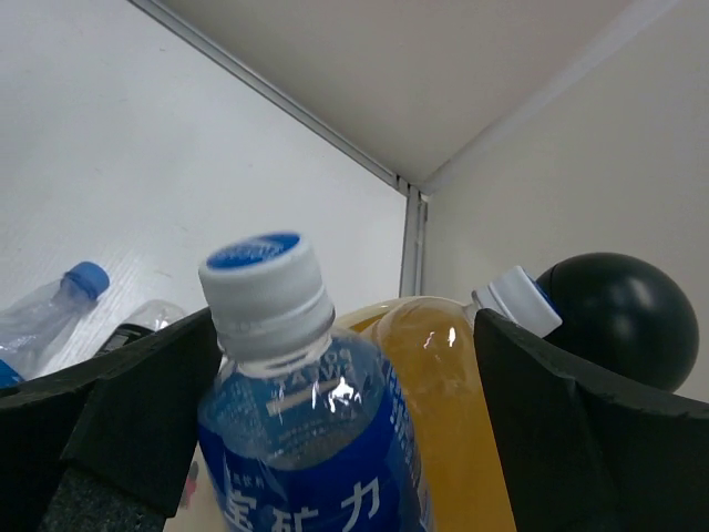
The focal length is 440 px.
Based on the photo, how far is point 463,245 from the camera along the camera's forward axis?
0.702 m

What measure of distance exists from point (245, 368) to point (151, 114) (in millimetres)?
537

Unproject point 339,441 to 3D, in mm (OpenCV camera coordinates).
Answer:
(-6, 42, 101)

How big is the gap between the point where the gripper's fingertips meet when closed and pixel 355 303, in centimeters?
46.7

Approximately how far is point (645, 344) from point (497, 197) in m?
0.542

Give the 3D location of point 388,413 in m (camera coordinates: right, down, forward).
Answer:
(0.006, 0.038, 0.110)

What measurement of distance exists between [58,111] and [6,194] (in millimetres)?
123

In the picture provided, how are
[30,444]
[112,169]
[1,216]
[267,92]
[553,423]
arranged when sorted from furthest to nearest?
[267,92] → [112,169] → [1,216] → [553,423] → [30,444]

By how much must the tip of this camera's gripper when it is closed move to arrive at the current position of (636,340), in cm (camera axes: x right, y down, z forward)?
(11.8, 1.3, 2.9)

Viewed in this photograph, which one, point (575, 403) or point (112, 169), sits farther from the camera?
point (112, 169)

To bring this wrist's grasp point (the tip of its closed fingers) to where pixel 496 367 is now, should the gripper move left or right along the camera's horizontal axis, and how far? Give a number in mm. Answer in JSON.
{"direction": "right", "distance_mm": 44}

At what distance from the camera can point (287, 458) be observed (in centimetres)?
9.9

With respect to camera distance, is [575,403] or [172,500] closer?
[575,403]

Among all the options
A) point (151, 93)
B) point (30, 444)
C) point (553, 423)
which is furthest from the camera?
point (151, 93)

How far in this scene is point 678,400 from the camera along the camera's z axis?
0.240ft

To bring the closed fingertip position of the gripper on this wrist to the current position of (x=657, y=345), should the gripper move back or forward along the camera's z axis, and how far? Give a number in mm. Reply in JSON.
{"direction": "forward", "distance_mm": 28}

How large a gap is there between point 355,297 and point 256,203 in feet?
0.615

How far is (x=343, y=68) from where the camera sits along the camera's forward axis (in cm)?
74.2

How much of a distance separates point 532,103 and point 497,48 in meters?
0.114

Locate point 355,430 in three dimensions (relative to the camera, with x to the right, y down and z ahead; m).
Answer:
(-0.002, 0.040, 0.103)

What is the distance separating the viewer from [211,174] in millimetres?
558

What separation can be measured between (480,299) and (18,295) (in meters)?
0.390

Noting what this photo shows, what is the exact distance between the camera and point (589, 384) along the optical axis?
0.082m

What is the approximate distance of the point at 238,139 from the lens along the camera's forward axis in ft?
2.035

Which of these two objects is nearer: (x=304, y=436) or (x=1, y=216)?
(x=304, y=436)

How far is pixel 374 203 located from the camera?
761 millimetres

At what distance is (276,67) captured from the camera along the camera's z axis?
2.468 feet
